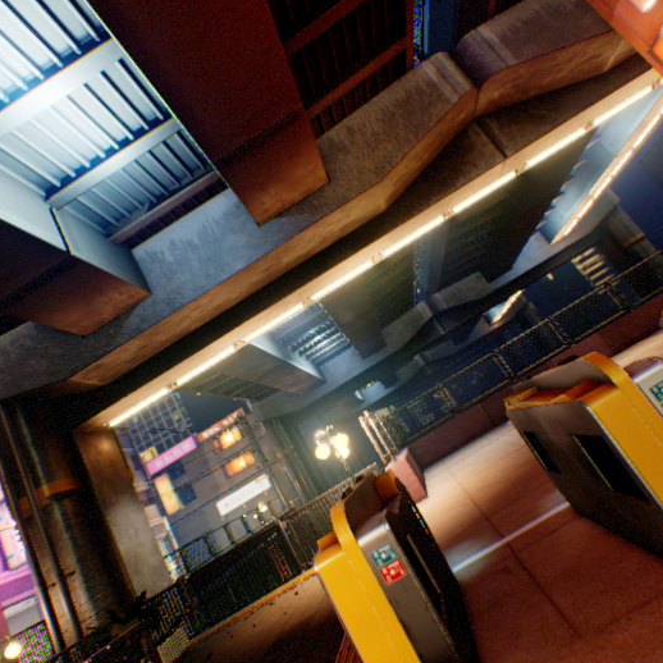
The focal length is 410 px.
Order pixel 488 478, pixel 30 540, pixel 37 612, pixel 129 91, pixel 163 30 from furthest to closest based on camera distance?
pixel 37 612
pixel 30 540
pixel 129 91
pixel 488 478
pixel 163 30

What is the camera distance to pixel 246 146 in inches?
328

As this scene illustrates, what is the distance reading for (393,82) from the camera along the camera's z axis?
11505 mm

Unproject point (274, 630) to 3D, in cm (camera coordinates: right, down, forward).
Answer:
(-78, 416, 557)

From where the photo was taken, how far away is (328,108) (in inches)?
428

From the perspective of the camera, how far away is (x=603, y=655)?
1899 millimetres

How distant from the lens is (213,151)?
804 cm

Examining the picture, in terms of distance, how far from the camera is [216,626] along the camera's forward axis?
320 inches

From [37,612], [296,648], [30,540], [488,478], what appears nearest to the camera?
[296,648]

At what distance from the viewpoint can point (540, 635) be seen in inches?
90.6

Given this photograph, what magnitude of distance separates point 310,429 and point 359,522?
56.2 meters

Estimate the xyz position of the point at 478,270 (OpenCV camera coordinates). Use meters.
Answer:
(11.39, -4.65, 31.47)

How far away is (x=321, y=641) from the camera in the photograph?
4.17 m

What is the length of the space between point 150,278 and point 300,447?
24.2m

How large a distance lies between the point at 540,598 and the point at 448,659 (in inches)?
40.3

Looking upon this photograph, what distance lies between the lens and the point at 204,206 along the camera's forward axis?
36.4ft

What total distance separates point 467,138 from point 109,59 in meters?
8.84

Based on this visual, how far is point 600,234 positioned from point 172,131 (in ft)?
110

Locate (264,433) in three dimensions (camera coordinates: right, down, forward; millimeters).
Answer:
(-7248, 11176, 44572)

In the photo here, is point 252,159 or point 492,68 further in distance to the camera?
point 492,68

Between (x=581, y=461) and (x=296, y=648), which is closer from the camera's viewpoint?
(x=581, y=461)

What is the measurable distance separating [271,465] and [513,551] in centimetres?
4232

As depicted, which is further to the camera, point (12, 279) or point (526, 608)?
point (12, 279)
